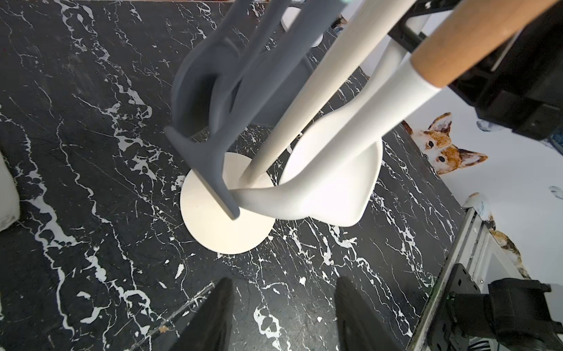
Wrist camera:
the point at (179, 291) distance to camera (centimetres): 27.2
the point at (14, 318) distance to camera (centimetres): 21.3
the point at (304, 282) distance to camera (centimetres): 34.0
